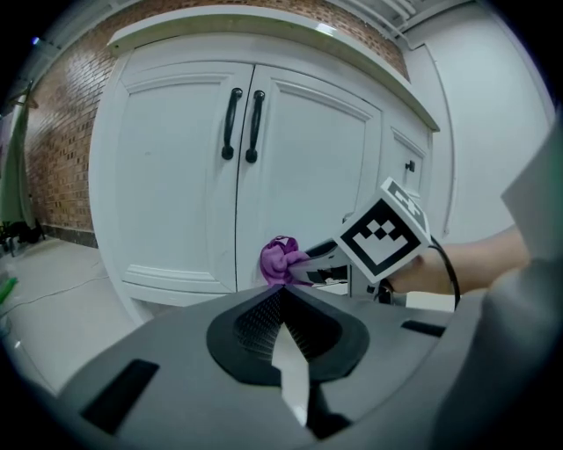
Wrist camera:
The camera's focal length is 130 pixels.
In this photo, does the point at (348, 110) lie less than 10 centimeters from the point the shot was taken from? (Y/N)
N

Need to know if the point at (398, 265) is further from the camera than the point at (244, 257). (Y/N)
N

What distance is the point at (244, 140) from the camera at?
18.2 centimeters

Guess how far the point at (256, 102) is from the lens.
15.1 centimeters

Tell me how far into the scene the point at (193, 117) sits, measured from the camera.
15.3 centimeters

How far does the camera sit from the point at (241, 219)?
21.6 centimeters

